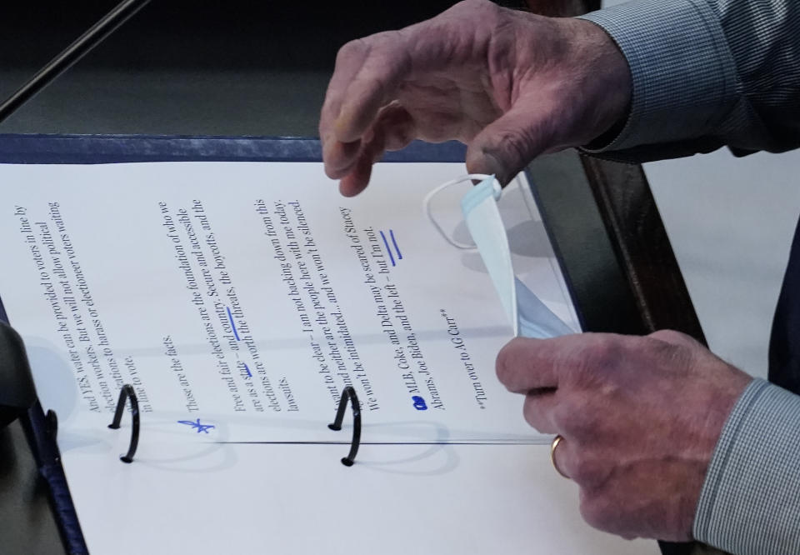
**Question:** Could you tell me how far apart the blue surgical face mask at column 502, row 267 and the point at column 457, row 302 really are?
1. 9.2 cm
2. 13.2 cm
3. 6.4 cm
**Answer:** 1.

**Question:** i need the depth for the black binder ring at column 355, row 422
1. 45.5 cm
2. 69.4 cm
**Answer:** 2.

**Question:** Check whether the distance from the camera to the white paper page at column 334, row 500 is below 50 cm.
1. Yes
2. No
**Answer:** 2.

